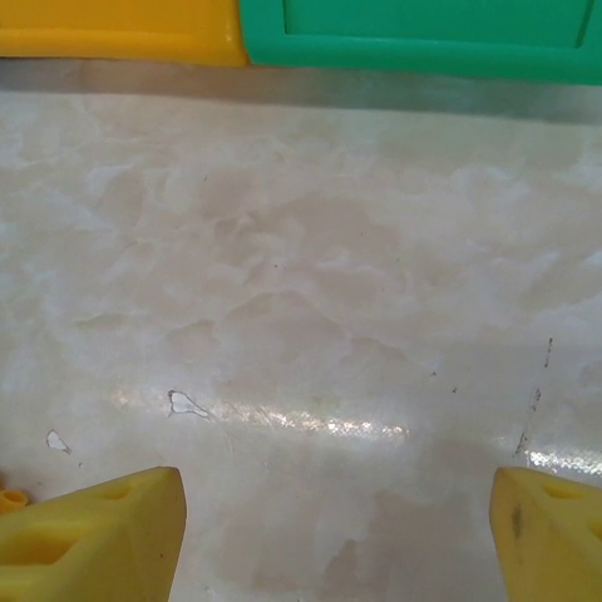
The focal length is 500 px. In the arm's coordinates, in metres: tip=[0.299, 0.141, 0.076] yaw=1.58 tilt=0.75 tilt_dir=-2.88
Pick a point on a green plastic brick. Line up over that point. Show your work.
Green plastic brick: pixel (548, 40)
Where the gripper would land: (384, 473)
Gap right in the picture: about 0.057 m
Gap up in the picture: about 0.121 m
Picture right, in the arm's axes = (cos(yaw), sin(yaw)) = (cos(1.58), sin(1.58)) = (-0.009, 1.000)
Picture up, in the arm's axes = (-sin(yaw), cos(yaw)) = (-1.000, -0.009)
Move = gap right * picture right + gap up * picture up = 0.057 * (-0.009, 1.000) + 0.121 * (-1.000, -0.009) = (-0.122, 0.056) m
Goal = tip + move = (0.299, 0.141) + (-0.122, 0.056) = (0.177, 0.197) m
Length of the move = sqrt((-0.122)^2 + 0.056^2) = 0.134 m
Lined up before moving (within 0.02 m)? 0.134 >= 0.02, so no
